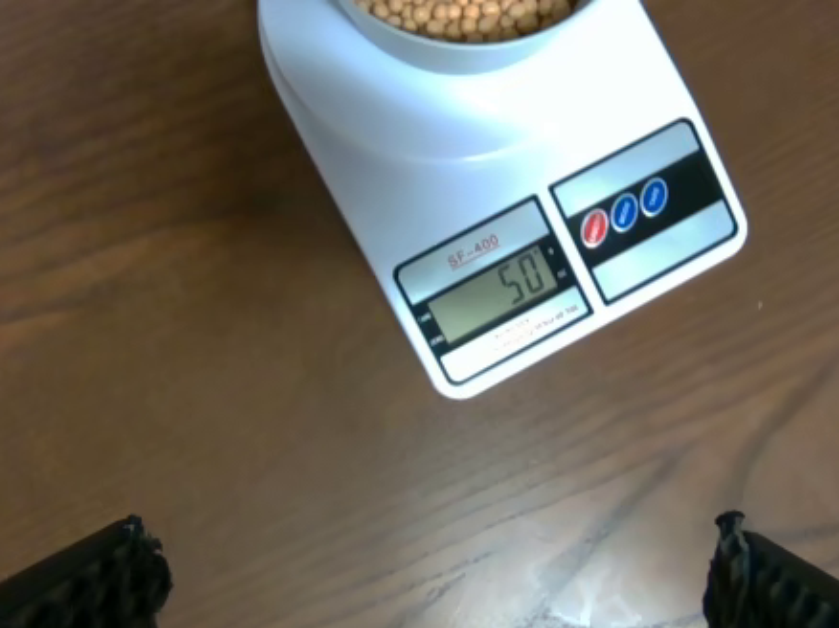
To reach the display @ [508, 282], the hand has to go right.
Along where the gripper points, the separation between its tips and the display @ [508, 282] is 171 mm.
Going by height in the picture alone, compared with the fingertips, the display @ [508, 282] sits higher.
